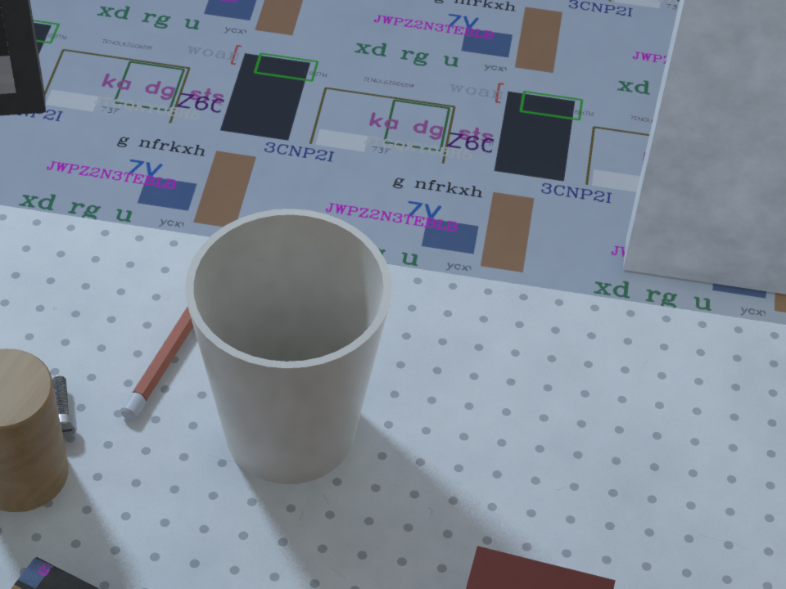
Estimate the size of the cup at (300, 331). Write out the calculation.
True size ≈ 10.9 cm
Edges: (266, 211), (338, 465)
Apparent size = √((338 - 266)² + (465 - 211)²) = 264 px
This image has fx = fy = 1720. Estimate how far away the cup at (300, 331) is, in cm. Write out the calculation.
Distance from the camera = focal length × true size / apparent size = 1720 × 10.9 / 264 = 71.0 cm
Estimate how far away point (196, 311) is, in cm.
62.0
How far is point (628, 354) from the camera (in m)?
0.73
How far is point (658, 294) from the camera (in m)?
1.97
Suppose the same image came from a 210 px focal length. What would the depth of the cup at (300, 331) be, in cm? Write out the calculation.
Distance from the camera = focal length × true size / apparent size = 210 × 10.9 / 264 = 8.7 cm
